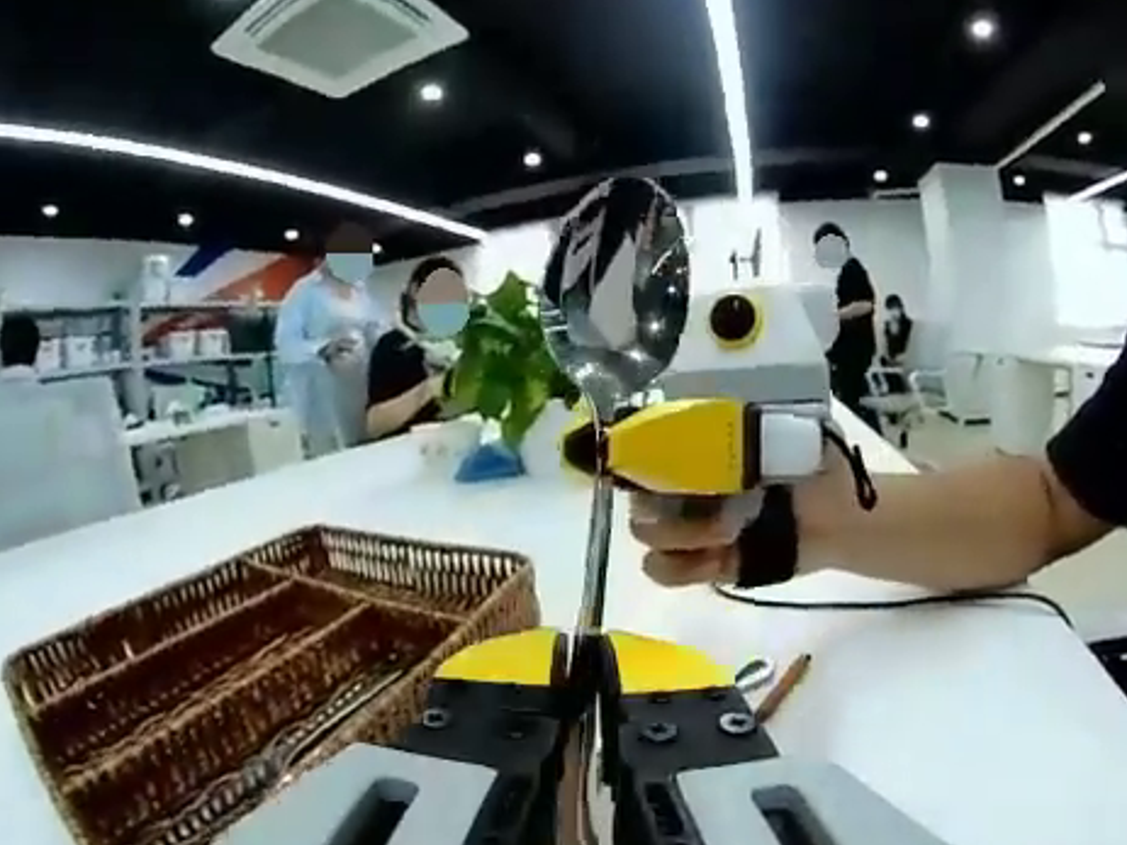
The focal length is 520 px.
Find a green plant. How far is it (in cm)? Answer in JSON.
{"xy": [507, 376], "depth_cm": 72.8}
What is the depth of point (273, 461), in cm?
257.9
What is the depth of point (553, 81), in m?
3.053
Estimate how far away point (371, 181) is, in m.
4.207
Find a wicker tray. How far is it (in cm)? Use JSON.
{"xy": [286, 687], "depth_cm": 21.2}
